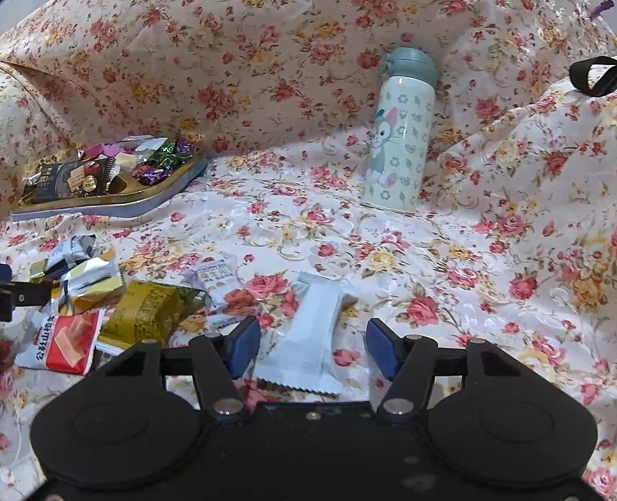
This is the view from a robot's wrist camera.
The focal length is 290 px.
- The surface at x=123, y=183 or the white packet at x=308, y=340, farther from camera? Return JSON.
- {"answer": "surface at x=123, y=183"}
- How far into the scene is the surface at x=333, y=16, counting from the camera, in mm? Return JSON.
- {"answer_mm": 247}
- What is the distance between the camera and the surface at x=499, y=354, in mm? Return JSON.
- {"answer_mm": 72}
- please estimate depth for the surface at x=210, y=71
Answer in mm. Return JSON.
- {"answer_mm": 316}
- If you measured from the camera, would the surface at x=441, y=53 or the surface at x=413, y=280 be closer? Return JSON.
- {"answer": "surface at x=413, y=280"}
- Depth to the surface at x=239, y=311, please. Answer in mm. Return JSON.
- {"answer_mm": 171}
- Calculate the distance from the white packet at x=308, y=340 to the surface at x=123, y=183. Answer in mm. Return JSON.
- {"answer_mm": 264}
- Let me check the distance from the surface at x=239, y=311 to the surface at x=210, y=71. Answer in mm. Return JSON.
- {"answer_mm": 322}
